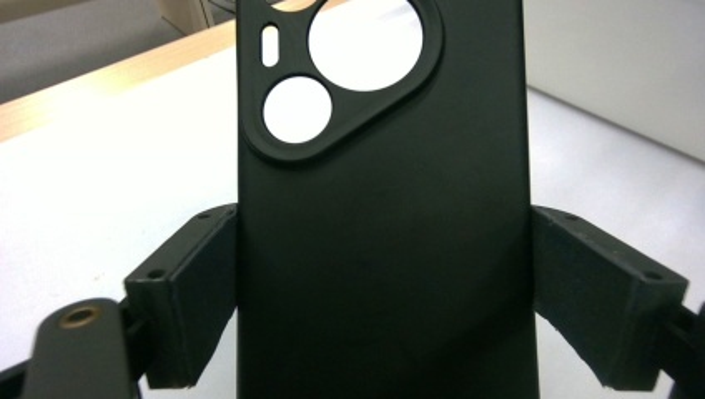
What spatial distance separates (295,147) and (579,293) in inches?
2.62

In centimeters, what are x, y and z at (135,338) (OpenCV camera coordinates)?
(-3.7, 2.4, 6.2)

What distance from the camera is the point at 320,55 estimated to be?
34.4cm

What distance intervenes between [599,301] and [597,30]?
24.9 centimetres

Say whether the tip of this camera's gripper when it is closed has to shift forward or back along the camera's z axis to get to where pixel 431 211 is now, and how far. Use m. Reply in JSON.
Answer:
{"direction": "back", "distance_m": 0.029}

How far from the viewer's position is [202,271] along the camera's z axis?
0.237 ft

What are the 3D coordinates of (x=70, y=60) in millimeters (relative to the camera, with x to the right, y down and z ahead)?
(-1221, -603, 1549)

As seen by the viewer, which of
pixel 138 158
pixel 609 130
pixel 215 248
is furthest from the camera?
pixel 609 130

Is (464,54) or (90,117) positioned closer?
(464,54)

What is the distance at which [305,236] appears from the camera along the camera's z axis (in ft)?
0.275

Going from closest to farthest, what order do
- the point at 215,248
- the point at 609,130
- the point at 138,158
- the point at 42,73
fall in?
1. the point at 215,248
2. the point at 138,158
3. the point at 609,130
4. the point at 42,73

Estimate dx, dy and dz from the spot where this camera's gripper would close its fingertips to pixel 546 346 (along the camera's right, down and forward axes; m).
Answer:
(0.082, 0.062, 0.056)

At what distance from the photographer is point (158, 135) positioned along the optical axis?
0.866ft

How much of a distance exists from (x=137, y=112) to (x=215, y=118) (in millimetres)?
63

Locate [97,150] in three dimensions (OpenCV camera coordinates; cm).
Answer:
(-18.0, -3.5, 25.2)

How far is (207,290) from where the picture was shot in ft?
0.244

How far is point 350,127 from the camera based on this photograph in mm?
84

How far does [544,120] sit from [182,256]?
28.9 centimetres

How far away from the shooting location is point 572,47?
25.8cm

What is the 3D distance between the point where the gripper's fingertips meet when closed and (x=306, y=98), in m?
0.210

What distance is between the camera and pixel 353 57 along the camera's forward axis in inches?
13.44

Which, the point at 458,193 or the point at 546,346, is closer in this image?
the point at 458,193

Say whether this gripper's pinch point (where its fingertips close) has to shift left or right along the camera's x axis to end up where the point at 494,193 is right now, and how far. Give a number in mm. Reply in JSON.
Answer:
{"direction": "right", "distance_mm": 24}

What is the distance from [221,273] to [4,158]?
0.876ft

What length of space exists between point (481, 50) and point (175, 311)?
0.085m

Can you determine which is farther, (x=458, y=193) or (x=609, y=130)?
(x=609, y=130)

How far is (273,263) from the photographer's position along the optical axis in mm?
84
